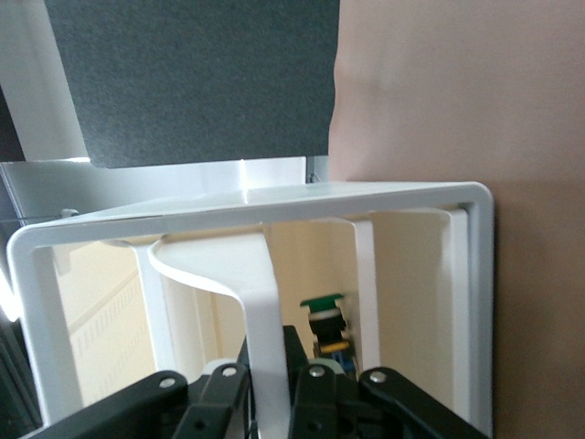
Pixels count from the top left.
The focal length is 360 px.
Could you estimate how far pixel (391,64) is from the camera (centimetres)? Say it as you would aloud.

Thirty-seven centimetres

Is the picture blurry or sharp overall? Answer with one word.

Sharp

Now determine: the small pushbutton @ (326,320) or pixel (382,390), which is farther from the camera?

The small pushbutton @ (326,320)

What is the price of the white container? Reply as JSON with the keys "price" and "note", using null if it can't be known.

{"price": null, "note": "The price can't be told from the photo."}

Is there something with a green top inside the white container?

Yes, there is.

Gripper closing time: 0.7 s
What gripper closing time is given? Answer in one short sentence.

The gripper closing time is 0.7 s.

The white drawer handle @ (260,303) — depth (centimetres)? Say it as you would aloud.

Thirteen centimetres

